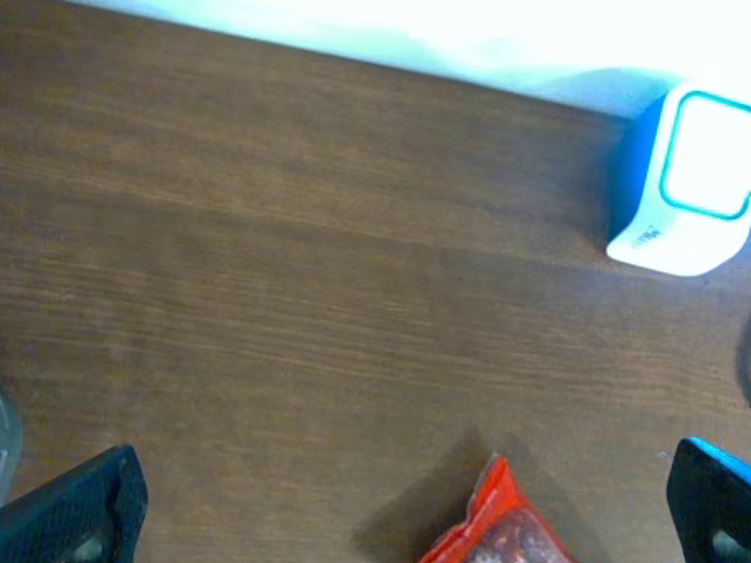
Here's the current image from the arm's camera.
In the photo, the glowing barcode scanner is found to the right of the gripper.
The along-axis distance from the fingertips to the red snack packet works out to 15.3 centimeters.
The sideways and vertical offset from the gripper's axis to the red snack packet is 5.4 centimeters right and 21.8 centimeters down.
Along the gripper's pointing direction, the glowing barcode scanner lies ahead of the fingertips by 30.6 centimeters.
